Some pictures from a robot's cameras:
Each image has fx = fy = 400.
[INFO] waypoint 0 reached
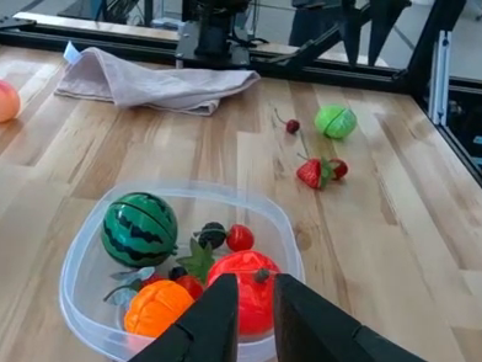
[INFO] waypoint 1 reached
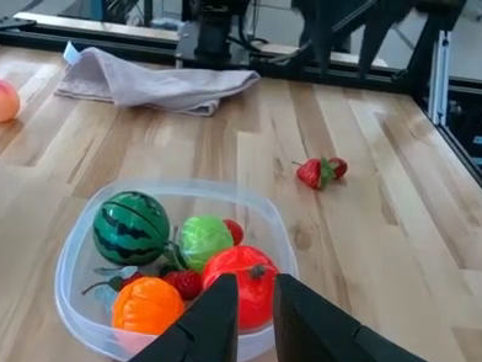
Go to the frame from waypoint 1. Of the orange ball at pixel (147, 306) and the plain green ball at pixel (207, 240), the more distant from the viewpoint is the plain green ball.
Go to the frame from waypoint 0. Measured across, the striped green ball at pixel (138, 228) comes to 6.0 cm.
